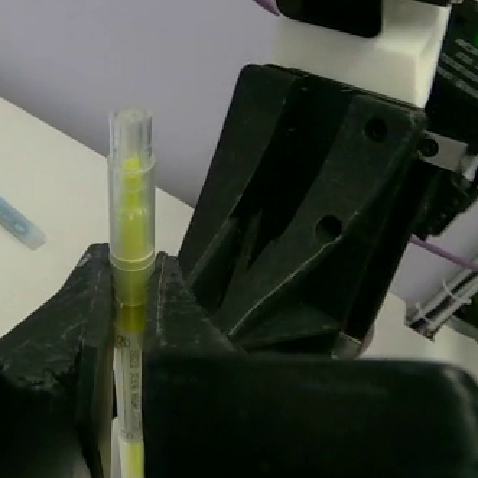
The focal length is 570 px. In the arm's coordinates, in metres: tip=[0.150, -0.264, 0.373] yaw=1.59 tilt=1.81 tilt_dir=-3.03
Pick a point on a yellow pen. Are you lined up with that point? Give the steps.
Yellow pen: pixel (132, 161)
Where the gripper would land, going straight down: below the image
Offset right in the image ≈ -0.015 m
Offset up in the image ≈ -0.014 m (as if seen from straight overhead; perspective puts the point's pixel above the landing spot)
Image right, in the arm's axes = (cos(yaw), sin(yaw)) = (cos(1.59), sin(1.59)) = (-0.019, 1.000)
Image up, in the arm's axes = (-sin(yaw), cos(yaw)) = (-1.000, -0.019)
Move = offset right × image right + offset up × image up = -0.015 × (-0.019, 1.000) + (-0.014) × (-1.000, -0.019) = (0.014, -0.015) m
Goal = tip + move = (0.150, -0.264) + (0.014, -0.015) = (0.164, -0.279) m
Length of the move = √(0.014² + (-0.015)²) = 0.021 m
Lined up (within 0.02 m)? 0.021 ≥ 0.02, so no
